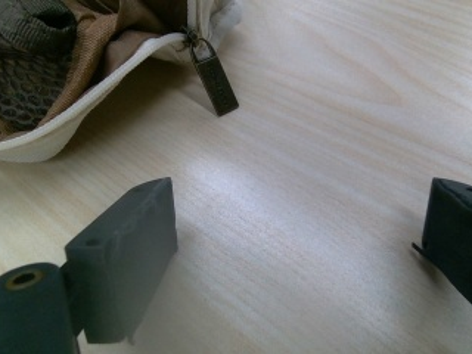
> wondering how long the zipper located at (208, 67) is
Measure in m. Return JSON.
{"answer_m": 0.034}
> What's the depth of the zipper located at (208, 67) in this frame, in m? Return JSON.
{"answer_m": 0.125}
